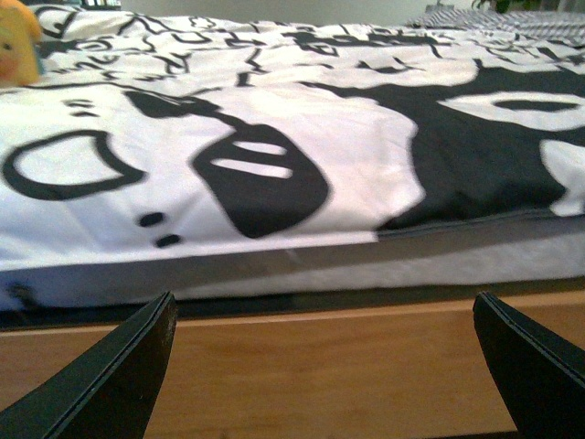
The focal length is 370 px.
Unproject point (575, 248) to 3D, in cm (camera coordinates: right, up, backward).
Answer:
(17.7, -1.6, -22.5)

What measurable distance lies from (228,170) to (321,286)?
0.297 feet

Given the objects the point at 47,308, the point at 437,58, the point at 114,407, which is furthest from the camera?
the point at 437,58

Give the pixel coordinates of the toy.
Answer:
(17, 40)

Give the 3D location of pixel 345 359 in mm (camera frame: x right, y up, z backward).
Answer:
(35, -89, -238)

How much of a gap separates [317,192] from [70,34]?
86.2 cm

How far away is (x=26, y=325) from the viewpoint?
203mm

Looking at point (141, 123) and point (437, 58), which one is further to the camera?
point (437, 58)

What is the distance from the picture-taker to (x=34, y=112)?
0.244 m

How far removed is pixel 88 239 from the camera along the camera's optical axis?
0.188m

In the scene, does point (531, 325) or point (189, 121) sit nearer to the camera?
point (531, 325)

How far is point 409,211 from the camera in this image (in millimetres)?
202

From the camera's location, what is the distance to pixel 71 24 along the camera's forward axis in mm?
786

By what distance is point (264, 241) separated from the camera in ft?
0.658

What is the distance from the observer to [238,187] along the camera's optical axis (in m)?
0.198

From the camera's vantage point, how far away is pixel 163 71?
1.505ft

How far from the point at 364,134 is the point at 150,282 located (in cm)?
15.7

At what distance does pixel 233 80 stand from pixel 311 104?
15.3 centimetres
